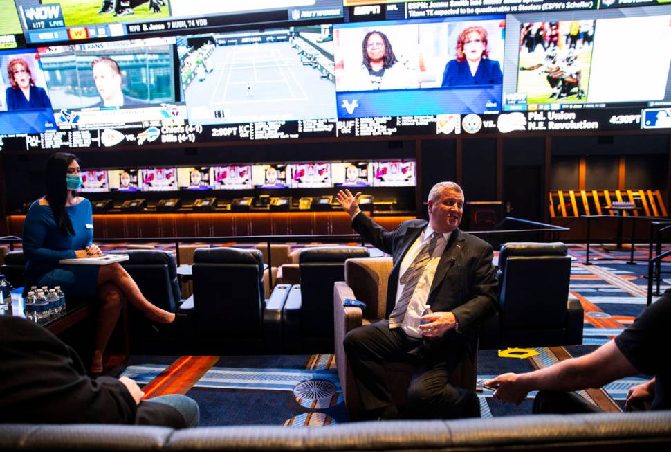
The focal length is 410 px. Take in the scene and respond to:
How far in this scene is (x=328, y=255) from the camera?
3.22 meters

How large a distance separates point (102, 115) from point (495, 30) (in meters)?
8.01

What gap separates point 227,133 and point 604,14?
737 centimetres

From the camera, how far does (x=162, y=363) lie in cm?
322

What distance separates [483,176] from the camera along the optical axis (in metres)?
9.29

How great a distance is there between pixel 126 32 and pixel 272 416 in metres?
8.08

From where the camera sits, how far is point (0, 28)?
8.18 meters

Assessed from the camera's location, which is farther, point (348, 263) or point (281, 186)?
point (281, 186)

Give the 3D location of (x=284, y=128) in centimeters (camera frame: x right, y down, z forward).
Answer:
(-104, -199, 844)

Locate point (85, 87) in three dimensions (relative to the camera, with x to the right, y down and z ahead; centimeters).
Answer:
(-517, -286, 855)

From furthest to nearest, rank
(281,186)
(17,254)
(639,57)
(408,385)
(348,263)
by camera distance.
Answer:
(281,186) → (639,57) → (17,254) → (348,263) → (408,385)

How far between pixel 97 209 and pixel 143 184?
52.2 inches

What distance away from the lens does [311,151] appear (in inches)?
389

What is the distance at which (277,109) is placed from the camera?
27.5ft

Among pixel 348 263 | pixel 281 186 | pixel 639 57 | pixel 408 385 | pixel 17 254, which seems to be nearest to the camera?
pixel 408 385

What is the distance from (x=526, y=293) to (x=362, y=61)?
586 centimetres

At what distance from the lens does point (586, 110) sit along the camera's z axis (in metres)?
7.79

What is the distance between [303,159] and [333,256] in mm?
6994

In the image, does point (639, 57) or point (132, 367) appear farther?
point (639, 57)

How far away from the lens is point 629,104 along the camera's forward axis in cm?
775

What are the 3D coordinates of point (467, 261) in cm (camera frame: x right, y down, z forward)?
(74, 20, 232)

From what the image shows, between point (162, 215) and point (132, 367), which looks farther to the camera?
point (162, 215)

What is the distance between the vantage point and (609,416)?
846 mm
